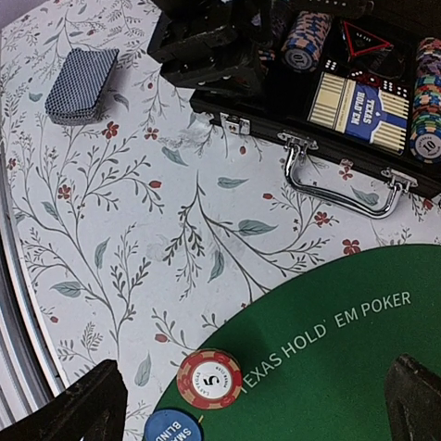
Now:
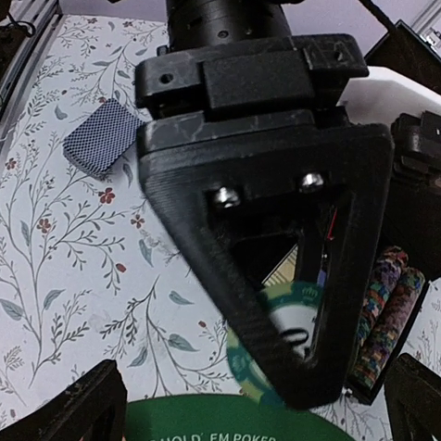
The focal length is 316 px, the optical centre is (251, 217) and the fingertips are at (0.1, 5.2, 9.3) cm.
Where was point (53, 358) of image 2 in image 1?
[128, 314]
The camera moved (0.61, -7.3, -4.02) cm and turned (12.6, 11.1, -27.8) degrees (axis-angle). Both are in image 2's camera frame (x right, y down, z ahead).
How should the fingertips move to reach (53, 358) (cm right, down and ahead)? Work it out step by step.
Same point in image 1: (128, 314)
Lens distortion: too large to triangulate
Depth by eye ≈ 23.6 cm
Right of the camera ≈ -18.6 cm
Down from the camera ≈ 13.2 cm
Offset = (right, down, depth) - fingertips = (-18.6, 13.2, 23.6) - (0.1, 5.2, 9.3) = (-18.7, 8.0, 14.3) cm
Would the fingertips close on that exact spot? no
